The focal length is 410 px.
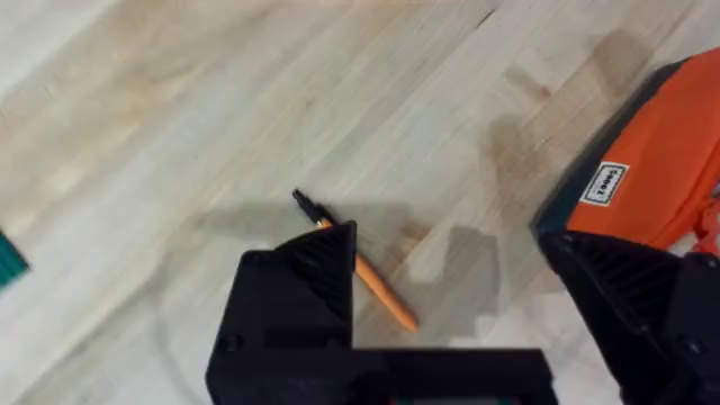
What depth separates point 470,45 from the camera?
363mm

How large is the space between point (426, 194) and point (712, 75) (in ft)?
0.740

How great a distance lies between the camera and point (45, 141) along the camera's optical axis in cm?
32.3

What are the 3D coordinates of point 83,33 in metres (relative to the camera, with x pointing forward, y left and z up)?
(0.337, 0.224, 0.143)

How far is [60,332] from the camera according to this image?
0.307 metres

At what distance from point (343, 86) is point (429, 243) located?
151 millimetres

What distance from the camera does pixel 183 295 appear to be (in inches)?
12.48

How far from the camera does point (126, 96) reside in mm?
333

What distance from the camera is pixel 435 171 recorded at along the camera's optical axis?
1.135 feet

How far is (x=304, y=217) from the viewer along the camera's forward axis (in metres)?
0.332

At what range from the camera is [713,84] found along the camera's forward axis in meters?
0.290

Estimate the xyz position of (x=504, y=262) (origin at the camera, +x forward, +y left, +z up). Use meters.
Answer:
(0.342, -0.123, -0.047)

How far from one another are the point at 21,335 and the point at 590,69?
0.514 meters

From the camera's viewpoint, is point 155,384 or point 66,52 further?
point 66,52

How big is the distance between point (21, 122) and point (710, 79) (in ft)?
1.727

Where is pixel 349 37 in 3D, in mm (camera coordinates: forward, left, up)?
(354, 6, 146)

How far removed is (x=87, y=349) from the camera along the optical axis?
0.307 m

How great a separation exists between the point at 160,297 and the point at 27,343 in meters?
0.099

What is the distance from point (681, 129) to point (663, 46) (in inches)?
5.76

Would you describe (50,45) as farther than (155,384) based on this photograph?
Yes
